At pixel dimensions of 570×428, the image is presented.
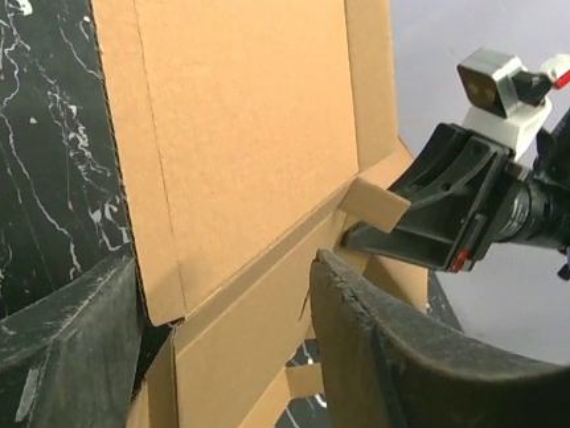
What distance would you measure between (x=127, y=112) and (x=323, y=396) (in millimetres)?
377

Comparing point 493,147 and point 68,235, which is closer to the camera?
point 68,235

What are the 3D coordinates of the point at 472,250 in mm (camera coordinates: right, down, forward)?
(135, 26, 392)

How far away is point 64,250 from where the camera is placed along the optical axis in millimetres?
300

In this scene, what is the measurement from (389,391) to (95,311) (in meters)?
0.054

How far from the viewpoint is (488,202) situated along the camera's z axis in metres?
0.377

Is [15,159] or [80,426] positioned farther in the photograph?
[15,159]

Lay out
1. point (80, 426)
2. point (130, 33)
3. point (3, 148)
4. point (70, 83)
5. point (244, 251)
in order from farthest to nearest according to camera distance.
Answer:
point (70, 83) → point (3, 148) → point (244, 251) → point (130, 33) → point (80, 426)

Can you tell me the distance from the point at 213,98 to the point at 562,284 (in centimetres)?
74.0

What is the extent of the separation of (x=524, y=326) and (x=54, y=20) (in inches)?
29.30

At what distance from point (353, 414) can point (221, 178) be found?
0.306 ft

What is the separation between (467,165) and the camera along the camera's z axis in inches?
14.53

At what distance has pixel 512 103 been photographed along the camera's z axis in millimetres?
370

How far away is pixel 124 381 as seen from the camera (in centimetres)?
12.1

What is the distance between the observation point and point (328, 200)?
288 millimetres

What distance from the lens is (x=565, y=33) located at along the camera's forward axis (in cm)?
71.3

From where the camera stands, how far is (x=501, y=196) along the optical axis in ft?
1.217

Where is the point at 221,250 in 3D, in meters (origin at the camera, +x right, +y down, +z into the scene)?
(-0.022, 0.012, 0.174)

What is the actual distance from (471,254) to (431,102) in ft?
1.518

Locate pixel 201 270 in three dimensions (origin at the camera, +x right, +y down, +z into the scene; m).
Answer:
(-0.026, 0.018, 0.162)

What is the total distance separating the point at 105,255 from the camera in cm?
32.3

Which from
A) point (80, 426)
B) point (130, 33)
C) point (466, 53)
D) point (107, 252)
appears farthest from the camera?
point (466, 53)

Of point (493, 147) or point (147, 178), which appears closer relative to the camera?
point (147, 178)
